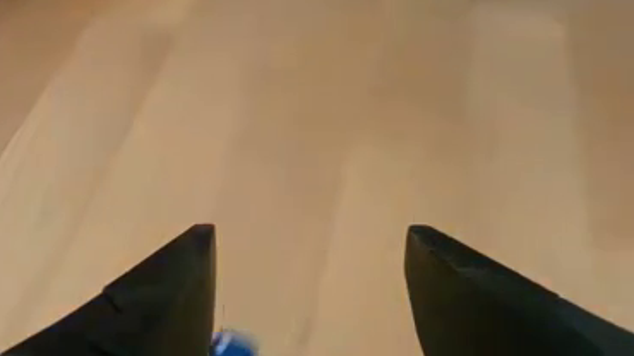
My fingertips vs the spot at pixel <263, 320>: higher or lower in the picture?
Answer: higher
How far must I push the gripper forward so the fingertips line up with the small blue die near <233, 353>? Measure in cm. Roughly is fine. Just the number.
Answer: 6
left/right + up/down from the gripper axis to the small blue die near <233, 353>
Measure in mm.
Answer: left by 18 / down by 74
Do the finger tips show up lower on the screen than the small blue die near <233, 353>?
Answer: no
